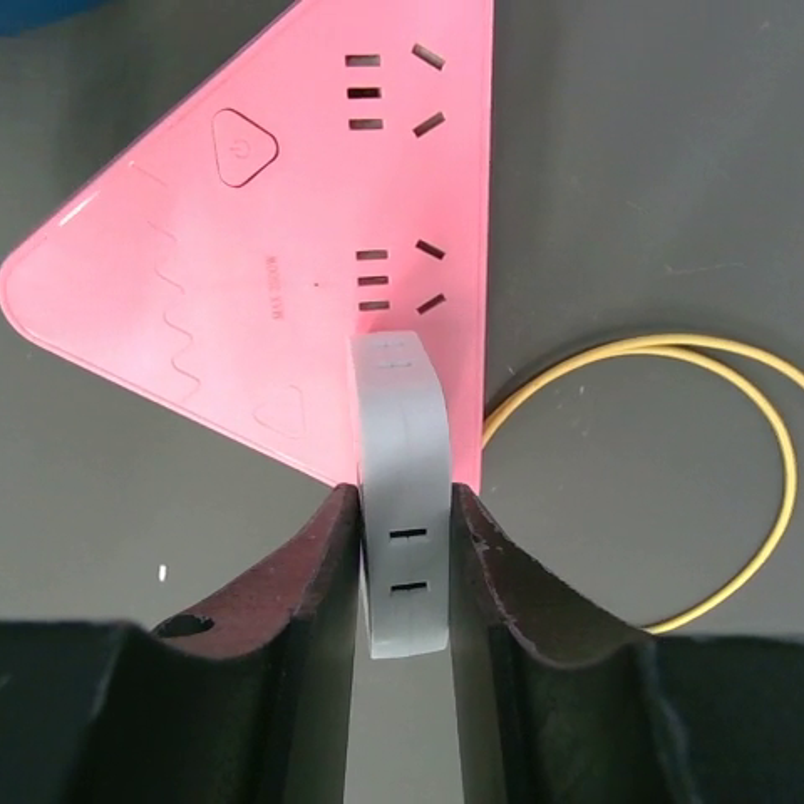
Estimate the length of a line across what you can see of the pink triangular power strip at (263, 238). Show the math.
Actual size ≈ 10.5 cm
Endpoints: (35, 232), (486, 245)
Size in pixels = √((486 - 35)² + (245 - 232)²) = 451 px
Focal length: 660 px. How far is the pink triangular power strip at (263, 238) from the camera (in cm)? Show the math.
Distance from the camera = focal length · actual size / size in pixels = 660 · 10.5 / 451 = 15.4 cm
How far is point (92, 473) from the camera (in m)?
0.231
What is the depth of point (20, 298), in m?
0.154
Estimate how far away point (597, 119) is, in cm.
17.2
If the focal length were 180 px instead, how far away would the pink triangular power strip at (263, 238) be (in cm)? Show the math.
Distance from the camera = focal length · actual size / size in pixels = 180 · 10.5 / 451 = 4.2 cm
